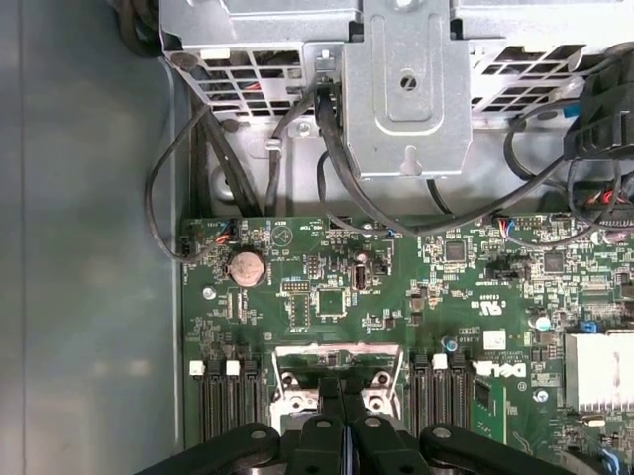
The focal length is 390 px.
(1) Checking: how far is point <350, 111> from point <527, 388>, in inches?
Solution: roughly 8 inches
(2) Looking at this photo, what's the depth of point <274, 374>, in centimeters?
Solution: About 23 centimeters.
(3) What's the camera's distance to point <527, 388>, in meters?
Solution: I'd say 0.23 meters.
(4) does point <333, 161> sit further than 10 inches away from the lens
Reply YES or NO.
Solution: NO
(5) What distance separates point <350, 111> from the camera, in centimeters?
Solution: Roughly 15 centimeters from the viewpoint.
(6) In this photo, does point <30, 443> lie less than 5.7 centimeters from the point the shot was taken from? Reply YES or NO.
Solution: NO
